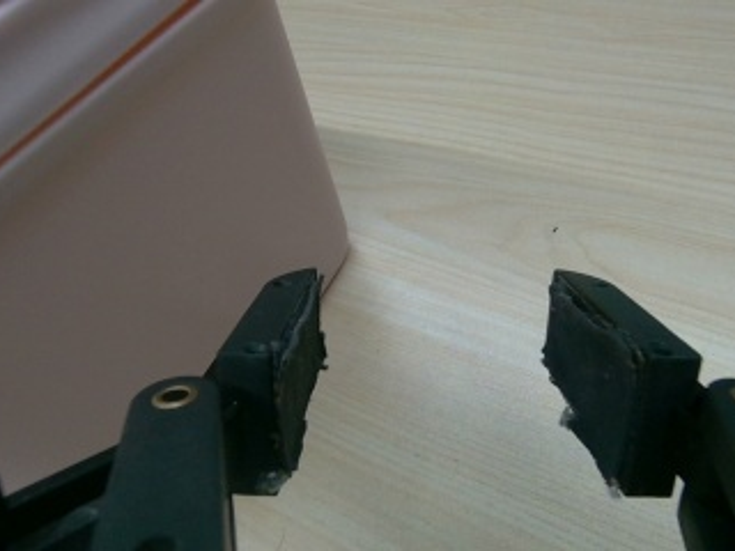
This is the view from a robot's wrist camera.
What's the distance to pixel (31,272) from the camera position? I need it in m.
around 0.11 m
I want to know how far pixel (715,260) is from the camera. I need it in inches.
around 8 in
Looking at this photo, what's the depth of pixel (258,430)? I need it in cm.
around 8 cm
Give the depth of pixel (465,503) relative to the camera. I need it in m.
around 0.16 m
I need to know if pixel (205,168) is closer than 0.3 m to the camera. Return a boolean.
true
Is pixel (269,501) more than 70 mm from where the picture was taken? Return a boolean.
true
